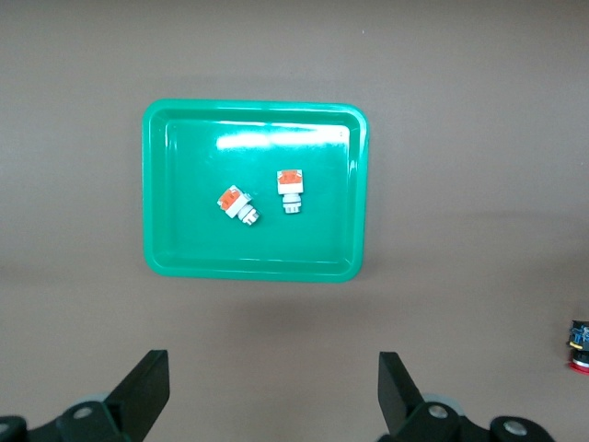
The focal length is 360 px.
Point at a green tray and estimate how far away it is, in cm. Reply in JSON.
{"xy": [205, 146], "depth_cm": 55.1}
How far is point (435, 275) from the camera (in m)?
0.56
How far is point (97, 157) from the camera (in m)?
0.55
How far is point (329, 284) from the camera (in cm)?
56.8
